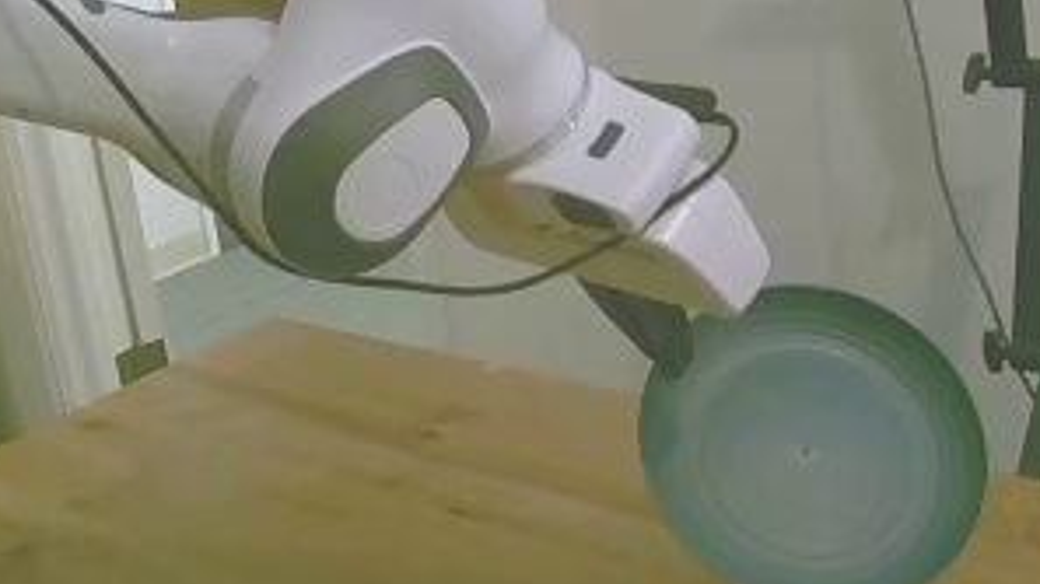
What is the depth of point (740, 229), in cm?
65.5
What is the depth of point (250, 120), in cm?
58.4
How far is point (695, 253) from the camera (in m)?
0.638
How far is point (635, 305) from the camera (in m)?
0.746
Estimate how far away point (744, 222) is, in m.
0.656
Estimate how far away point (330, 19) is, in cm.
57.8
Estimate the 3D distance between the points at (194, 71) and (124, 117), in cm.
4.0
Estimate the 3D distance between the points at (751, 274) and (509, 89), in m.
0.152
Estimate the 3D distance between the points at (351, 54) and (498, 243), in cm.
22.6
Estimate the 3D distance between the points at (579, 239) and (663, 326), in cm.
9.0
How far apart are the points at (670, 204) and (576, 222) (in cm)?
4.5
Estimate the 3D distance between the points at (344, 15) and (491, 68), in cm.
7.2
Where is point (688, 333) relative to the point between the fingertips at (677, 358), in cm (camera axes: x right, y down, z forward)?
0.4, -1.6, -1.6
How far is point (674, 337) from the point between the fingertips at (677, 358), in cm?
3.3
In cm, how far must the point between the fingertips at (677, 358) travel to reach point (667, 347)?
3.4
